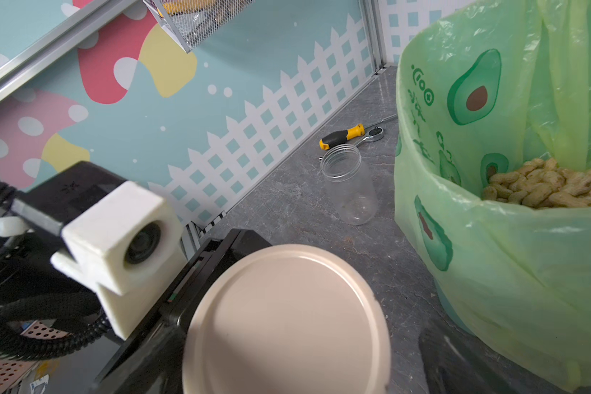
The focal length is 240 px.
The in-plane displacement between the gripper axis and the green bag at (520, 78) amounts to 20.2cm right and 8.9cm up.
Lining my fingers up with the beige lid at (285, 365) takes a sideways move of 0.5cm left.
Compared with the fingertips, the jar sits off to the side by 8.2cm right.
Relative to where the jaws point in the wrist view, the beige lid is 0.5cm down.
